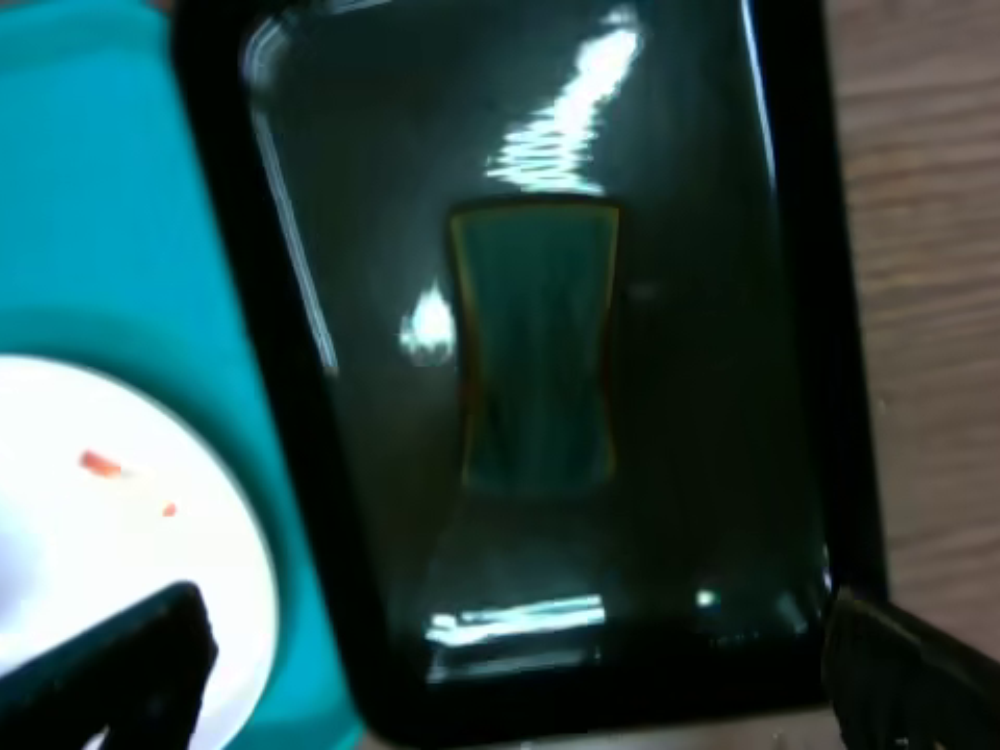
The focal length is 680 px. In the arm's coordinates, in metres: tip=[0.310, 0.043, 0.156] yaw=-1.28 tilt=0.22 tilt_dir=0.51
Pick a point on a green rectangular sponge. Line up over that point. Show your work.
Green rectangular sponge: pixel (532, 346)
Spot straight below the gripper: (537, 378)
Gap right in the image ≈ -0.002 m
Gap up in the image ≈ 0.011 m
Image right, in the arm's axes = (cos(yaw), sin(yaw)) = (cos(-1.28), sin(-1.28)) = (0.287, -0.958)
Image up, in the arm's axes = (-sin(yaw), cos(yaw)) = (0.958, 0.287)
Move = gap right × image right + gap up × image up = -0.002 × (0.287, -0.958) + 0.011 × (0.958, 0.287) = (0.010, 0.005) m
Target = tip + move = (0.310, 0.043) + (0.010, 0.005) = (0.320, 0.048) m
Distance to move = √(0.010² + 0.005²) = 0.011 m
Lined up to begin with (within 0.02 m)? 0.011 < 0.02, so yes
